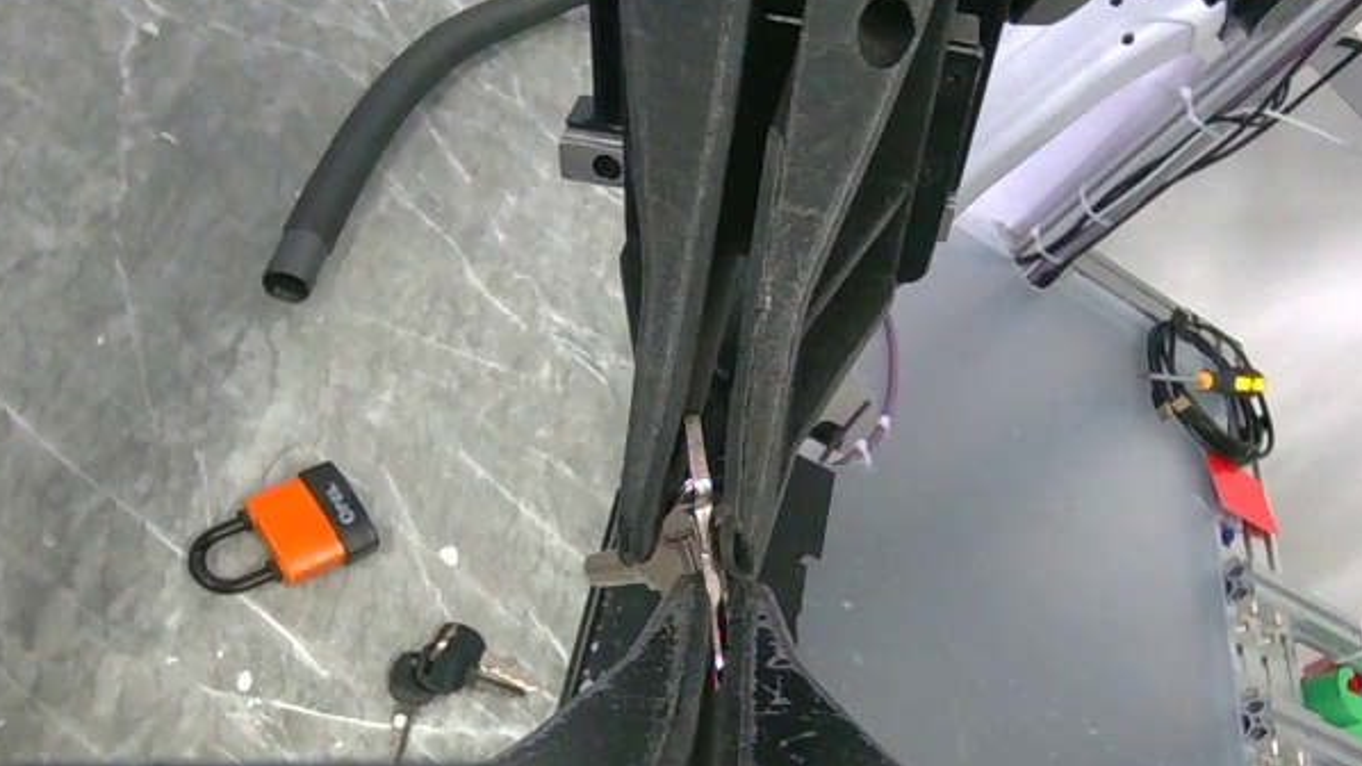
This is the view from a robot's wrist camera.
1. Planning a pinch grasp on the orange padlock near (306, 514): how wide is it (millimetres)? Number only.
42
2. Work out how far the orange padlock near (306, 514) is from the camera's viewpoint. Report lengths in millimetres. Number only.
433
